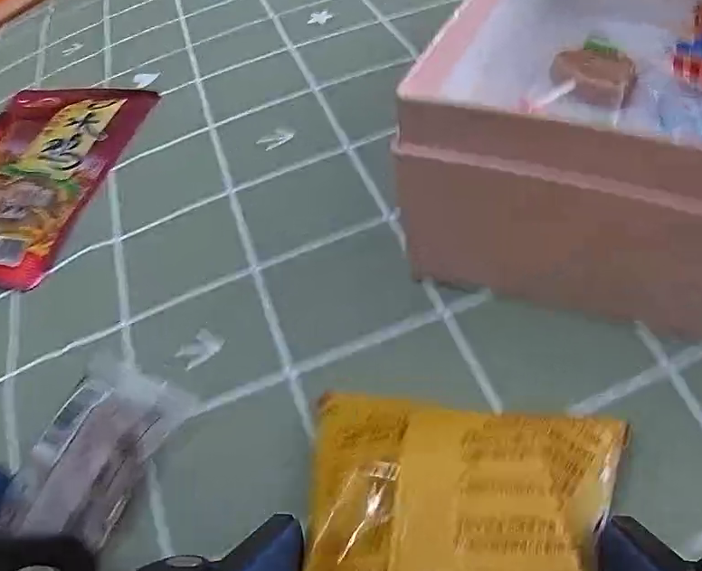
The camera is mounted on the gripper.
<question>Depth ordering question: pixel (x=611, y=11) in front of pixel (x=145, y=471) relative to the camera? Write 1 for yes and 0 for no.</question>
<answer>0</answer>
<question>If I drew a straight line from pixel (x=647, y=147) to pixel (x=611, y=11), how long would it be?</question>
<answer>7.8 inches</answer>
<question>Where along the depth axis is pixel (x=238, y=223), counting from the camera?</question>
<answer>10.1 inches</answer>
